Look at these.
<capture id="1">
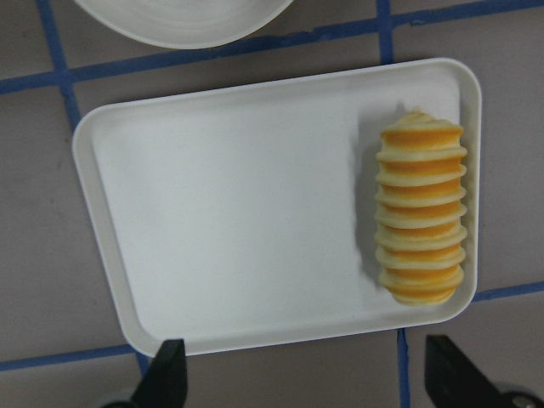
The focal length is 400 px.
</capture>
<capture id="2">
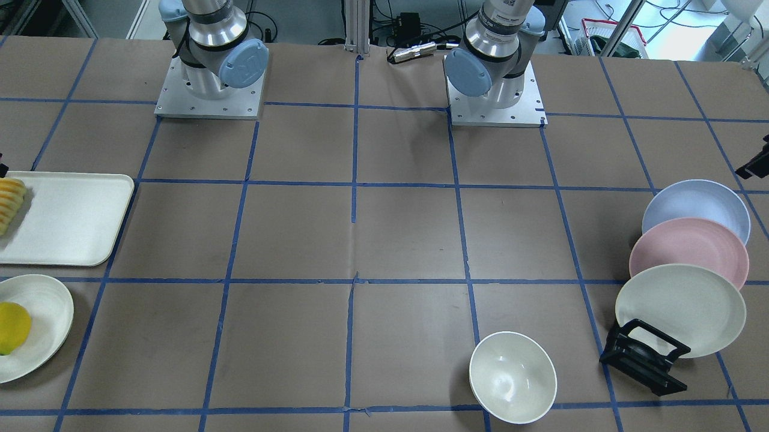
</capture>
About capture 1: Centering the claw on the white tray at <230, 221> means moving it 0.048 metres left and 0.024 metres up.
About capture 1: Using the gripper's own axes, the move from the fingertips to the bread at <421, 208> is 0.094 metres right, 0.040 metres up and 0.130 metres forward.
